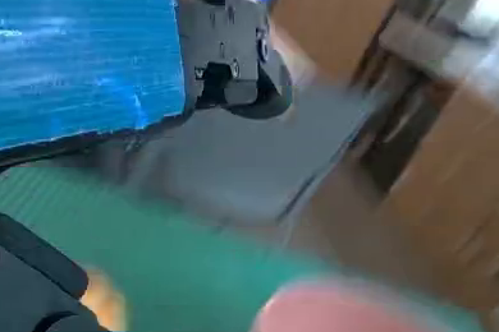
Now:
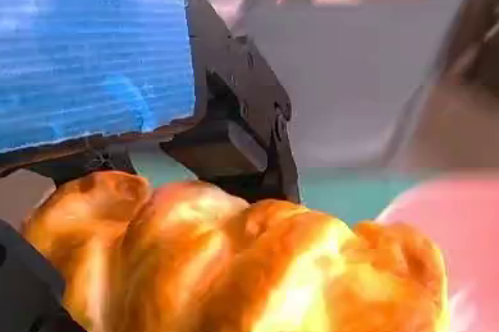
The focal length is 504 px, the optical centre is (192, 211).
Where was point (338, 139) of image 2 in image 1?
[243, 198]
